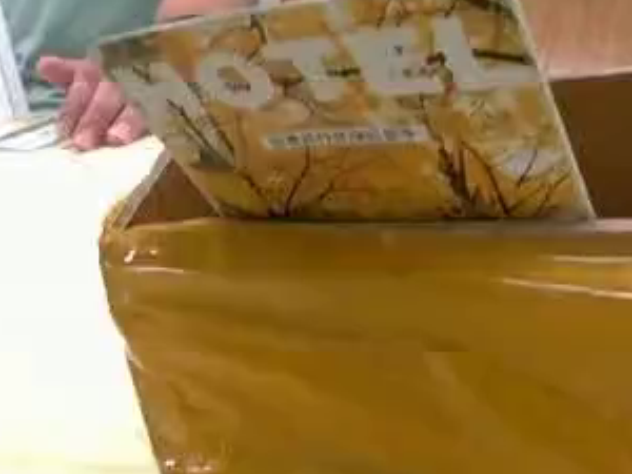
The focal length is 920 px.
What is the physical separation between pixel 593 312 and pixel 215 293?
51 mm

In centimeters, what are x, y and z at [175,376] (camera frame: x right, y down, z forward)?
(-2.2, 2.1, 14.1)

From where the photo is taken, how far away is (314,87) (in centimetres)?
10.8

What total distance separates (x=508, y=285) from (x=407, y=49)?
0.102 ft

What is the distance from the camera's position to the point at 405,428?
0.414 ft

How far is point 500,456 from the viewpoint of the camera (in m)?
0.122

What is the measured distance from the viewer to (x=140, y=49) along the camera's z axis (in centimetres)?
11.2

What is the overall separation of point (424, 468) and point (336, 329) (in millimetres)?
22

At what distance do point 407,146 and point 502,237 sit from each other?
0.051 ft

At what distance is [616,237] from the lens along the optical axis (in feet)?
0.350

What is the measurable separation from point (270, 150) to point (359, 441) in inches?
1.67

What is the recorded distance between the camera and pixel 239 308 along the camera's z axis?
13.0cm

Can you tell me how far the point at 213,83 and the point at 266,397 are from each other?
4.8 cm

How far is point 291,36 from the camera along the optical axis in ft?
0.338

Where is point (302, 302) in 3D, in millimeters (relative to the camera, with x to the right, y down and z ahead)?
(-2, 9, 125)

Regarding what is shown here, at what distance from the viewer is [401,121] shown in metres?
0.109

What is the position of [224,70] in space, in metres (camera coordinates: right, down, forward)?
(-0.011, -0.020, 0.110)

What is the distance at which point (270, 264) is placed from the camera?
0.417 ft
